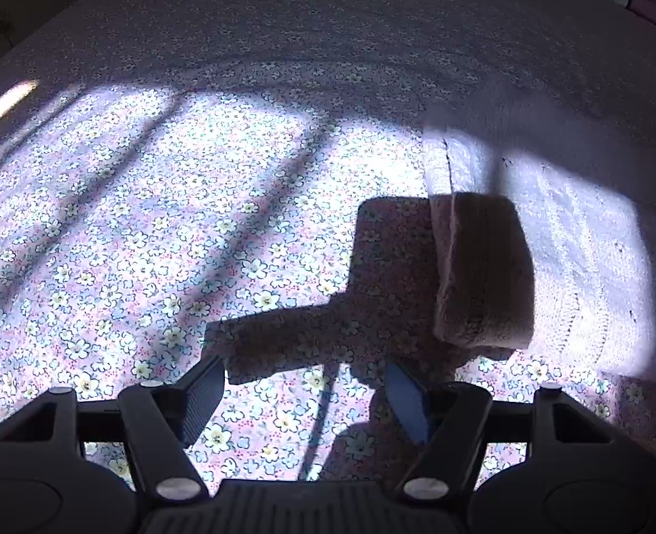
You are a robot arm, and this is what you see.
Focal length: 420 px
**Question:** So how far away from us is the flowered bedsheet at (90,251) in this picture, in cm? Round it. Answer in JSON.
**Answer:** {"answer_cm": 22}

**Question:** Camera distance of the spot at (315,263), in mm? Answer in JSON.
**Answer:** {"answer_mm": 220}

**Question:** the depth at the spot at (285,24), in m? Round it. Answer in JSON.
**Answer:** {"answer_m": 0.39}

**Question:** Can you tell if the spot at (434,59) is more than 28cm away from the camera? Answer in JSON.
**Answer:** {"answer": true}

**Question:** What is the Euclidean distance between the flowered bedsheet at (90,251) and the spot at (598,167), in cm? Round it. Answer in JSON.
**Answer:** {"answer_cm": 37}

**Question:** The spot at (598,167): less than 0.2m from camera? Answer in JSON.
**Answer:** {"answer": false}

